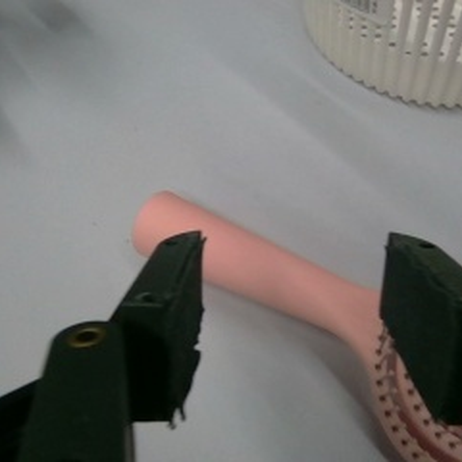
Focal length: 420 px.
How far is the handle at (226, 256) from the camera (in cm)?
16.4
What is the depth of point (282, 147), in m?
0.218
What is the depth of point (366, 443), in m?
0.146
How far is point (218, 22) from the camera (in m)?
0.280
